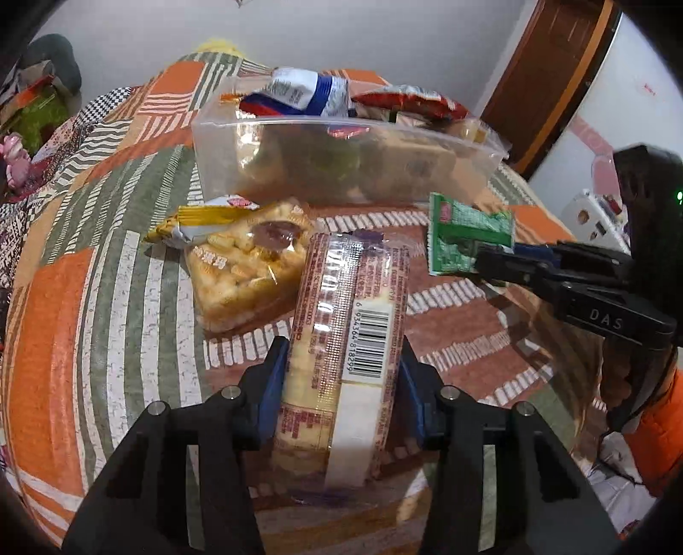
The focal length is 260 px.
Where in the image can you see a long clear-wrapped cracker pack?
[341,324]

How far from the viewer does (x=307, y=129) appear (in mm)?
140

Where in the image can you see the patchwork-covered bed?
(106, 277)

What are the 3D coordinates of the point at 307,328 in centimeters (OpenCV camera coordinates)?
(-1.3, 2.0, 9.6)

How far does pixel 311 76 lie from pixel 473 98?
2.38 metres

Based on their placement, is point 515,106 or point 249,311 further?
point 515,106

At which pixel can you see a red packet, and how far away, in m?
(410, 102), 0.181 m

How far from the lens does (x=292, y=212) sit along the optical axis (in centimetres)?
13.8

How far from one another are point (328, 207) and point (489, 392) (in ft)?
0.53

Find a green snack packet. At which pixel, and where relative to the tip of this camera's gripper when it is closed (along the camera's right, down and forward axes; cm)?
(465, 232), offset (8.1, -6.3, 2.8)

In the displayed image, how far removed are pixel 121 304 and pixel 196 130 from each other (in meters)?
0.11

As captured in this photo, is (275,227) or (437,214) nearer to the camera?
(275,227)

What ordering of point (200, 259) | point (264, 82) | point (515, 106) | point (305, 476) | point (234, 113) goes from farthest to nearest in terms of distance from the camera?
1. point (515, 106)
2. point (264, 82)
3. point (234, 113)
4. point (200, 259)
5. point (305, 476)

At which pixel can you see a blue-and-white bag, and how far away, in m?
(299, 94), 0.136 m

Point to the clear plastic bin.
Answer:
(341, 162)

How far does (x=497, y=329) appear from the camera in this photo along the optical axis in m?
0.14

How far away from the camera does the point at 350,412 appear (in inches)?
3.35

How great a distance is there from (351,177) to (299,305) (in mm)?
120

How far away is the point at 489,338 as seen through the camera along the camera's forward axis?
13.4 centimetres

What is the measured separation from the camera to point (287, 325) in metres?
0.13

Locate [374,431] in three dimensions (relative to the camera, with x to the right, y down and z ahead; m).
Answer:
(0.011, 0.056, 0.083)

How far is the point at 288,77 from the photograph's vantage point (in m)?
0.13

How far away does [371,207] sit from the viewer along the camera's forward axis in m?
0.20
